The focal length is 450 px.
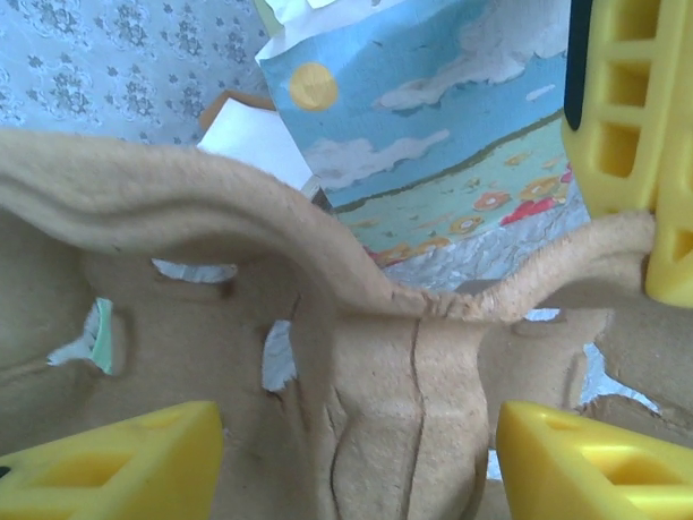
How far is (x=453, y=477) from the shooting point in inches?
3.06

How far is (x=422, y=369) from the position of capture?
76 millimetres

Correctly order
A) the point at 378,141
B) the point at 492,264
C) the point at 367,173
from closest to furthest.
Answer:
the point at 378,141
the point at 367,173
the point at 492,264

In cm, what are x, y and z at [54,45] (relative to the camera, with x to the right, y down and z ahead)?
(-32.6, -23.9, 49.5)

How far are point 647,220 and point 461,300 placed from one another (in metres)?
0.039

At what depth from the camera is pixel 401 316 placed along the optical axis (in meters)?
0.073

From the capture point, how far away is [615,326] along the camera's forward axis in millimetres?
128

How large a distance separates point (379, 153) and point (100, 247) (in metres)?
0.267

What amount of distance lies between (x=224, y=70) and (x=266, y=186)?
0.709 m

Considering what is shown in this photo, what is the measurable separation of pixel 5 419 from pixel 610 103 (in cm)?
14.3

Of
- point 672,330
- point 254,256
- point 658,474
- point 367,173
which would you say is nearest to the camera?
point 658,474

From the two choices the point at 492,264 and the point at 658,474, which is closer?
the point at 658,474

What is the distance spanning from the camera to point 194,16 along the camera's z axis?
2.028 ft

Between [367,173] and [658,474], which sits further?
[367,173]

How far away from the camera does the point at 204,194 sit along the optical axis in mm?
65

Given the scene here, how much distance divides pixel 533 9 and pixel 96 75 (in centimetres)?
51.2

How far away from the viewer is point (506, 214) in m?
0.442

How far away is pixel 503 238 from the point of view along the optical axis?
17.58 inches

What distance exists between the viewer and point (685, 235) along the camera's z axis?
0.247 feet

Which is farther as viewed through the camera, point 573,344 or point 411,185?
point 411,185

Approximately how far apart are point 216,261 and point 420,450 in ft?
0.171

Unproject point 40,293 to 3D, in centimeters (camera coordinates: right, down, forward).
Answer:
(-6.7, 0.7, 9.7)

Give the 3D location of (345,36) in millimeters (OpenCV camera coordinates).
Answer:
(0, -126, 249)
